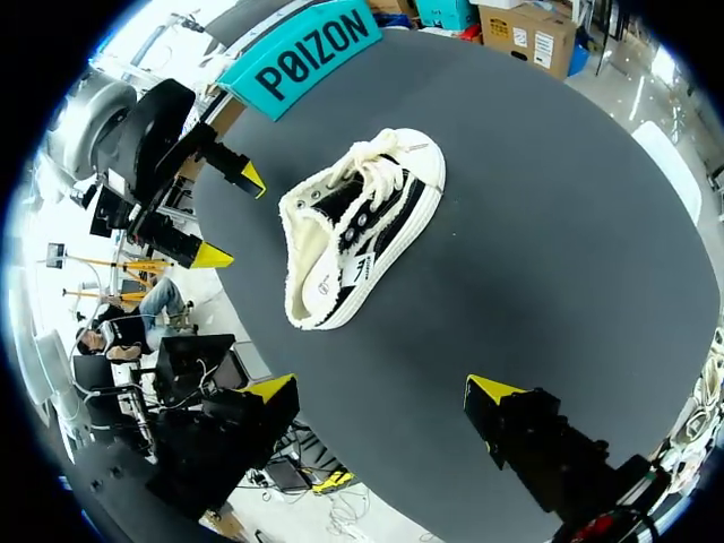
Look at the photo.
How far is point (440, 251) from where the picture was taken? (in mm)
253 mm
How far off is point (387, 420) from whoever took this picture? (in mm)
254 mm
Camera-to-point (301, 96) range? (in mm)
373 mm
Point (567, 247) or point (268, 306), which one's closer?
point (567, 247)
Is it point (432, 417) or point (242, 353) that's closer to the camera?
point (432, 417)
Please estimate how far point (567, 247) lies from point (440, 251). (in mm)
153 mm
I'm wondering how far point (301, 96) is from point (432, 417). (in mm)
623 mm
